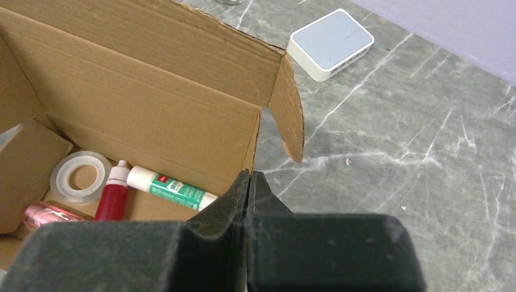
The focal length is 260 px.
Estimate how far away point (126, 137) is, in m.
0.216
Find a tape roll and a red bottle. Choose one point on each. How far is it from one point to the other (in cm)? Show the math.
Tape roll: at (83, 158), depth ≈ 24.1 cm
Red bottle: at (112, 205), depth ≈ 22.3 cm
Gap in the image plane ≈ 5.4 cm
Depth gap = 24.1 − 22.3 = 1.8 cm
Total distance = √(gap in the image plane² + depth gap²) = √(5.4² + 1.8²) = 5.7 cm
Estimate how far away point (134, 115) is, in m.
0.193
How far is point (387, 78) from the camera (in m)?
0.355
